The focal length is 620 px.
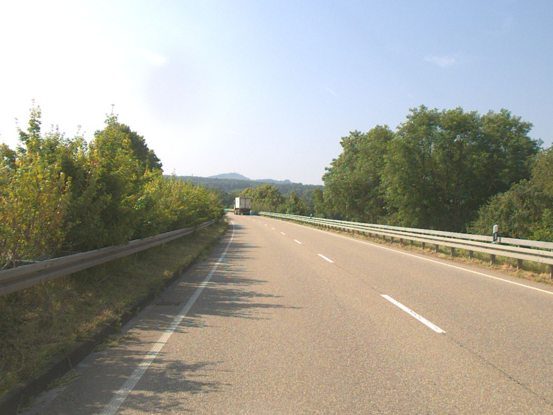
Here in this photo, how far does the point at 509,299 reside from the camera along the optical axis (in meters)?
11.8

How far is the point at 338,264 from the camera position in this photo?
19484 millimetres

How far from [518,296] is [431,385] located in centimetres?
741

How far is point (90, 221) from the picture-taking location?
10.5m

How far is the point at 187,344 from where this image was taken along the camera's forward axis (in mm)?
7425

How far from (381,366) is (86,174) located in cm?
646

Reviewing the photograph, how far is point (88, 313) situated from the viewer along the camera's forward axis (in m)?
8.01

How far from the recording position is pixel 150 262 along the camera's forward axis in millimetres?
15469

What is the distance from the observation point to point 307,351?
707 cm

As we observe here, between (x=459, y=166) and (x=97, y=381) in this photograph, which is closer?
(x=97, y=381)

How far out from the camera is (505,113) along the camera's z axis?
247 ft

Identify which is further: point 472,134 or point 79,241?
point 472,134

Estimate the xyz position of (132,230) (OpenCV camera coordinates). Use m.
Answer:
(-3.00, 0.45, 12.95)

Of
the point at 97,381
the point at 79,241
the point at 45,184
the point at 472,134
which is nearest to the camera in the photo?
the point at 97,381

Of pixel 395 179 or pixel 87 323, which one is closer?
pixel 87 323

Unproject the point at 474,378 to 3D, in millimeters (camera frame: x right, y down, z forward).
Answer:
(1896, 1550, 5938)

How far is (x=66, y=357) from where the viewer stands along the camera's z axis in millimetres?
6050

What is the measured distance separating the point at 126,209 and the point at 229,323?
3.62 meters

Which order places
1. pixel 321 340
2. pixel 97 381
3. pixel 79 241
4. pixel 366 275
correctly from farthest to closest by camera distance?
pixel 366 275 → pixel 79 241 → pixel 321 340 → pixel 97 381

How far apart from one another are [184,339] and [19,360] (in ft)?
8.51

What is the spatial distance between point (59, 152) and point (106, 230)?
1494 millimetres

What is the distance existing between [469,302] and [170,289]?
5.83 meters

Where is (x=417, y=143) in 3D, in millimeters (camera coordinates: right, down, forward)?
(16733, -7202, 73788)
